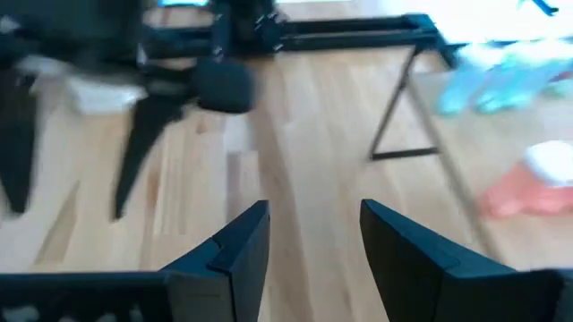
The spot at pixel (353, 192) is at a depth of 38.2 centimetres.
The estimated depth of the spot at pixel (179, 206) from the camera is 36.2 centimetres.
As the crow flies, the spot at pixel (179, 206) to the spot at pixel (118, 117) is 19.0 centimetres.
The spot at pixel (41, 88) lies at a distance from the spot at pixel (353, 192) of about 52.1 centimetres.
